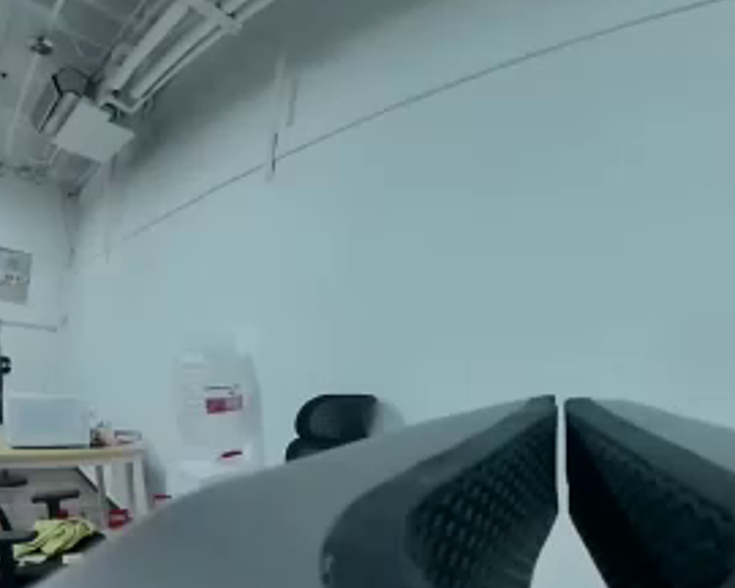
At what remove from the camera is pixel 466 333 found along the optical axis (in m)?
1.185

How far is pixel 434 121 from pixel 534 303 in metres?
0.716

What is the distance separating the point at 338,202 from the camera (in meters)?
1.617

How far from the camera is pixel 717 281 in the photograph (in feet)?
2.293

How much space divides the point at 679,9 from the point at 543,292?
3.028 feet

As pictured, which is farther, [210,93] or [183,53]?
[210,93]

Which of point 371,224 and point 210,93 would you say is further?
point 210,93

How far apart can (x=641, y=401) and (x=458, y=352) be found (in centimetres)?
52.6

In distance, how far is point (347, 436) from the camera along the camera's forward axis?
1.379 m

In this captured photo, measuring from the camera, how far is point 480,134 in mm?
1181

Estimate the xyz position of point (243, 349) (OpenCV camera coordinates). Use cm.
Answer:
(-55.4, 25.3, 201.7)

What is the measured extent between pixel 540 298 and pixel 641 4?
3.073 feet

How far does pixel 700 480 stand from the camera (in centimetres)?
5.5

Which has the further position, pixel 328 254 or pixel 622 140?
pixel 328 254

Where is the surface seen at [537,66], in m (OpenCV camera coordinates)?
(0.472, -0.688, 1.046)

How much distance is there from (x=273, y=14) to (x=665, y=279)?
8.455 ft

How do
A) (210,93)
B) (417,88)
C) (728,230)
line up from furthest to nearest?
(210,93) > (417,88) > (728,230)

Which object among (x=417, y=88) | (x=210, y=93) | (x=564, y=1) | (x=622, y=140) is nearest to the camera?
(x=622, y=140)

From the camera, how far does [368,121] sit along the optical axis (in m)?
1.551

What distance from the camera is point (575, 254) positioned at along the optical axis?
955 mm

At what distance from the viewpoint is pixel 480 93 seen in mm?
1189

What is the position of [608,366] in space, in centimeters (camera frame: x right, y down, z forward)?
(55.4, 20.2, 89.1)

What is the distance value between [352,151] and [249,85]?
1136 millimetres
